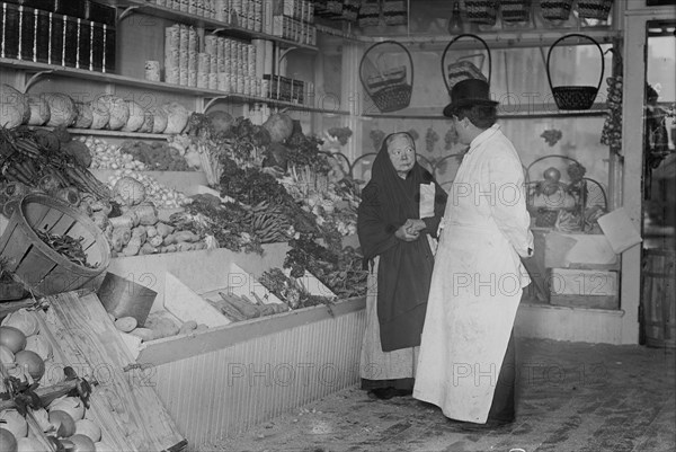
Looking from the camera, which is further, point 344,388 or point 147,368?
point 344,388

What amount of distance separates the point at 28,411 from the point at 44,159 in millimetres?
2038

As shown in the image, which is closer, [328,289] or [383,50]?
[328,289]

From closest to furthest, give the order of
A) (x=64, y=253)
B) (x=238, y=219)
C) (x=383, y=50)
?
(x=64, y=253)
(x=238, y=219)
(x=383, y=50)

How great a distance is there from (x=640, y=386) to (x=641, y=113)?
9.40ft

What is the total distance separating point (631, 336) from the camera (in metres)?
8.87

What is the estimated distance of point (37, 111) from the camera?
19.4 feet

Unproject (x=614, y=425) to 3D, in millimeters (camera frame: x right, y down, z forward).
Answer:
(1739, 1254, 5969)

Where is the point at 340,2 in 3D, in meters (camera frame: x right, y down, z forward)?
(0.03, -2.20, 9.36)

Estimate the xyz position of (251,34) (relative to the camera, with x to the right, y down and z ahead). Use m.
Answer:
(-0.75, -1.66, 8.21)

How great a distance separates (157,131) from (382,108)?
3.39 metres

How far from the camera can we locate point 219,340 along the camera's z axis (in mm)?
5320

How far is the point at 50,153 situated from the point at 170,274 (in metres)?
1.02

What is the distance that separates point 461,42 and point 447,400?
5.44 m

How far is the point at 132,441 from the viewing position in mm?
4305

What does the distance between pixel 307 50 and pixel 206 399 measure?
528 centimetres

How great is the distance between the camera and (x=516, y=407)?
638cm

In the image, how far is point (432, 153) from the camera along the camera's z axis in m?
10.6

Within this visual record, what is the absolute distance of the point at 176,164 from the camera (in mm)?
6988

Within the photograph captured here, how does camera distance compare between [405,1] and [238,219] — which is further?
[405,1]

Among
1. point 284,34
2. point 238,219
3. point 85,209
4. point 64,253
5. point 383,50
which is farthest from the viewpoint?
point 383,50

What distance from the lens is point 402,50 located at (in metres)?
10.5

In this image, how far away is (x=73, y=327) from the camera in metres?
4.47
